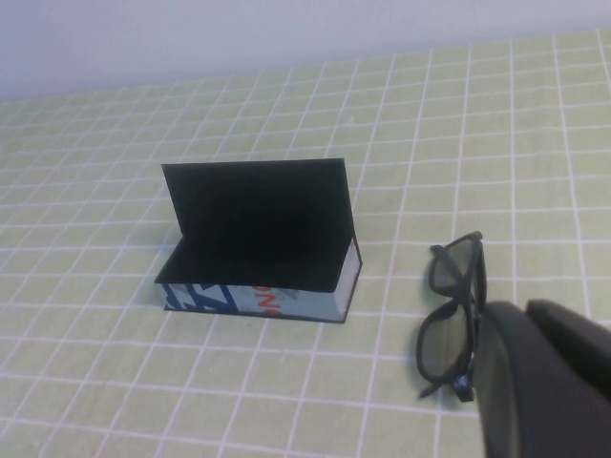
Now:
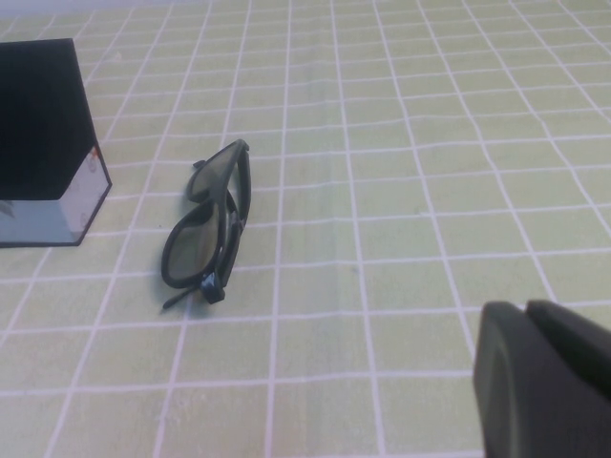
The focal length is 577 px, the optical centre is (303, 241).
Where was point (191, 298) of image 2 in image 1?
[442, 389]
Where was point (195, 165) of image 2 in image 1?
[432, 248]
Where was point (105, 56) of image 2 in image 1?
[340, 119]
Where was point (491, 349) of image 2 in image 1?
on the gripper
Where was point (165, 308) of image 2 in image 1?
[422, 397]
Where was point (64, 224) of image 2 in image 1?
[335, 309]
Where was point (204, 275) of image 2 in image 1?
[457, 376]
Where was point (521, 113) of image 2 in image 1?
out of view
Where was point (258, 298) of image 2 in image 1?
hidden
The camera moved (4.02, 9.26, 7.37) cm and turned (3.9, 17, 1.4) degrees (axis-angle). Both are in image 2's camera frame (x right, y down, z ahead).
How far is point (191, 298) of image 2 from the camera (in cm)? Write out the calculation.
Same point in image 1: (442, 389)
Lens distortion: small
Corrected for the turn = (442, 389) rotated by (-3.9, -17, -1.4) degrees = (273, 426)
Shift in y = 426 - 298 = 128 px
Pixels from centre = 426 - 241 = 185 px
Depth = (focal length · move down - pixels from centre · move ahead) / shift = (577 · 9.26 - 185 · 7.37) / 128 = (5343.02 - 1363.45) / 128 = 3979.57 / 128 = 31.1 cm
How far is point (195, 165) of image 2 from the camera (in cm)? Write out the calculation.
Same point in image 1: (432, 248)
Lens distortion: small
Corrected for the turn = (432, 248) rotated by (-3.9, -17, -1.4) degrees = (259, 286)
Shift in y = 286 - 165 = 121 px
Pixels from centre = 286 - 241 = 45 px
Depth = (focal length · move down - pixels from centre · move ahead) / shift = (577 · 9.26 - 45 · 7.37) / 121 = (5343.02 - 331.65) / 121 = 5011.37 / 121 = 41.4 cm
